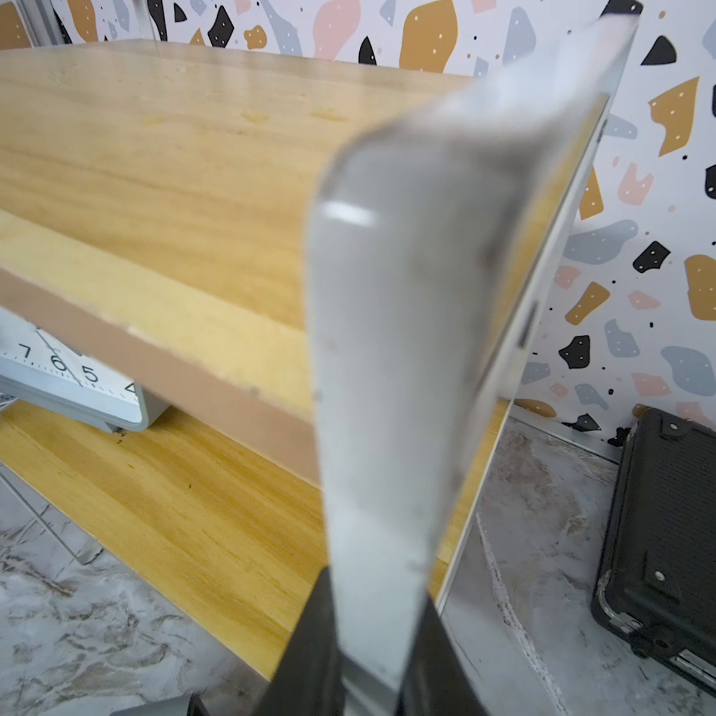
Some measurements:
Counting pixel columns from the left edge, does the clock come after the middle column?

no

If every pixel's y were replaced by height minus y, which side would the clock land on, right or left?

left

